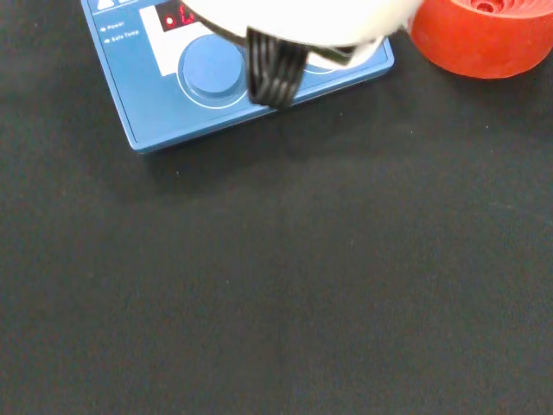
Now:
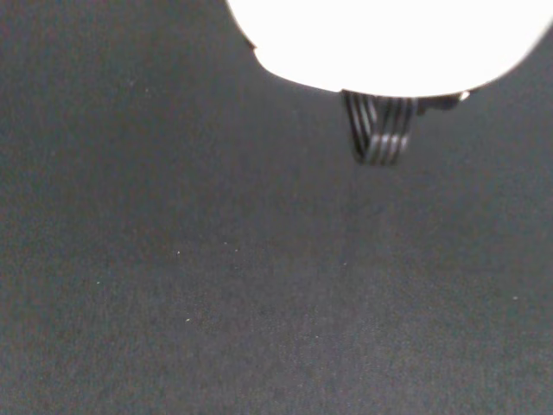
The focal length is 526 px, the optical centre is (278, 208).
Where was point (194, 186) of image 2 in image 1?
[143, 356]
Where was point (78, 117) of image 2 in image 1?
[44, 308]
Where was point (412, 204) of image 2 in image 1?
[333, 349]
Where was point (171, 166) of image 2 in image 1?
[122, 340]
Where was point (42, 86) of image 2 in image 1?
[16, 287]
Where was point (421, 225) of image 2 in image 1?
[343, 367]
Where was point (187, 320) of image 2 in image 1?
out of view
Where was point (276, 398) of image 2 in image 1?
out of view
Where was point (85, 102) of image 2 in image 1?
[50, 295]
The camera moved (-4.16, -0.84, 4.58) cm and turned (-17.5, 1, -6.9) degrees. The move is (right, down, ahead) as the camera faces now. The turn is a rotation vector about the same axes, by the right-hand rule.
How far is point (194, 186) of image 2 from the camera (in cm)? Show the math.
In image 1: (143, 356)
Lens distortion: small
Without the rotation = (143, 356) rotated by (17.5, -1, 6.9) degrees = (131, 175)
Shift in x = 131 - 194 = -63 px
Pixels from centre = 131 - 278 = -147 px
Depth = (focal length * move right - pixels from centre * move ahead) / shift = (526 * (-4.16) - (-147) * 4.58) / (-63) = (-2188.16 - (-673.26)) / (-63) = -1514.9 / (-63) = 24.0 cm
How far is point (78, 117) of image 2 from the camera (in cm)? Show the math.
In image 1: (44, 308)
Lens distortion: small
Without the rotation = (44, 308) rotated by (17.5, -1, 6.9) degrees = (33, 117)
Shift in x = 33 - 78 = -45 px
Pixels from centre = 33 - 278 = -245 px
Depth = (focal length * move right - pixels from centre * move ahead) / shift = (526 * (-4.16) - (-245) * 4.58) / (-45) = (-2188.16 - (-1122.1)) / (-45) = -1066.06 / (-45) = 23.7 cm
